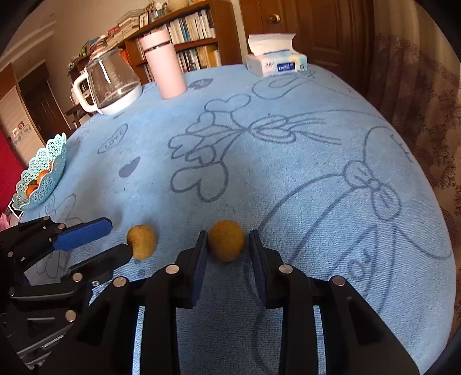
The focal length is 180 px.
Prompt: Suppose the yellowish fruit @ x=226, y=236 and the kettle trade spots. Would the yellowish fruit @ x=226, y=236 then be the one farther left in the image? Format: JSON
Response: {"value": "yes"}

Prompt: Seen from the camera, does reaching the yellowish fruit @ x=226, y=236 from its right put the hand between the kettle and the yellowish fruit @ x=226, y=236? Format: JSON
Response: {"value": "no"}

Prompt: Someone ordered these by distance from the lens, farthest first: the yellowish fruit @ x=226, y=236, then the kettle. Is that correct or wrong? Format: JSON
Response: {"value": "wrong"}

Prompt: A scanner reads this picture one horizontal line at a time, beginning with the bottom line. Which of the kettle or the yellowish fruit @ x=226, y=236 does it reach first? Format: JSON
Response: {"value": "the yellowish fruit"}

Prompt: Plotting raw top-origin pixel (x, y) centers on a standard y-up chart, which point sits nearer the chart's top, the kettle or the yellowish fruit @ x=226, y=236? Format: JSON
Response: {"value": "the yellowish fruit"}

